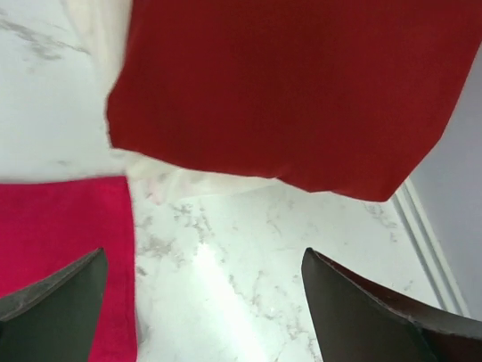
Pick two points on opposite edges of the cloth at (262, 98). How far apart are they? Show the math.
Real size: about 24.7 cm
Edge pixels: (109, 98), (457, 98)
Apparent size = 457 - 109 = 348 px
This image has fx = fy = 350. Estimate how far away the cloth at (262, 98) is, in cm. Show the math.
Distance = focal length * real size / apparent size = 350 * 24.7 / 348 = 24.8 cm
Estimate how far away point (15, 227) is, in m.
0.322
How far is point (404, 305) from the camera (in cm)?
8.7
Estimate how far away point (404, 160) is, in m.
0.266
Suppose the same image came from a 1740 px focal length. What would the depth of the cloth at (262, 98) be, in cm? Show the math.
Distance = focal length * real size / apparent size = 1740 * 24.7 / 348 = 123.5 cm
